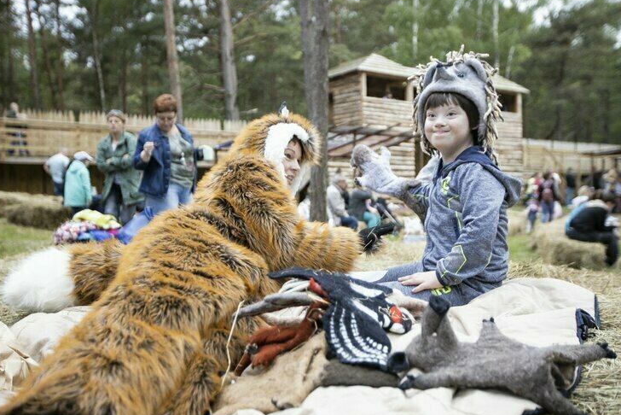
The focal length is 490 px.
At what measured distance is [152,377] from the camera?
5.19 feet

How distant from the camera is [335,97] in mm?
19299

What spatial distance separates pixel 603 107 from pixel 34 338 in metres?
40.9

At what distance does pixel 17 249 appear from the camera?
6939mm

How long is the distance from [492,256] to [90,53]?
27261 millimetres

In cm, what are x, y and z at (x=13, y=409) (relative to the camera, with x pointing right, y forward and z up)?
(-88, 146, -60)

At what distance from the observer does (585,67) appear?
104 ft

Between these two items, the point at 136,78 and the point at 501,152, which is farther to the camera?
the point at 136,78

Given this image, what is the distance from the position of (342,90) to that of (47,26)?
1710 cm

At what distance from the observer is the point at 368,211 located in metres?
10.4

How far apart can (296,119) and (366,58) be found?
16078 mm

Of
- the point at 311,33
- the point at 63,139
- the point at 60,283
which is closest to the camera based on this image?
the point at 60,283

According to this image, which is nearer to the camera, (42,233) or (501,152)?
(42,233)

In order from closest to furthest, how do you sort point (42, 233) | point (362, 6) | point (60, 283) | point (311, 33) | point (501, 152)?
point (60, 283) → point (311, 33) → point (42, 233) → point (501, 152) → point (362, 6)

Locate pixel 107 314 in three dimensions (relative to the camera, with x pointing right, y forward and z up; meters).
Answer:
(-0.72, 1.75, -0.38)

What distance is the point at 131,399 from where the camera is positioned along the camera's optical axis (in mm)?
1512

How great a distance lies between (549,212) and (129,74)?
77.7 feet

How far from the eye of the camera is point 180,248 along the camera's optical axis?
2.03 meters

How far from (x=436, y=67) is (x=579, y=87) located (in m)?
34.2

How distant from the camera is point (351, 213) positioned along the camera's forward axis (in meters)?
10.3

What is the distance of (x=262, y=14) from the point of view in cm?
2440

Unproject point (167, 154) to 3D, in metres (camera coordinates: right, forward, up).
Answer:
(-1.56, 5.33, 0.57)

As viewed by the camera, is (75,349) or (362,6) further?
(362,6)
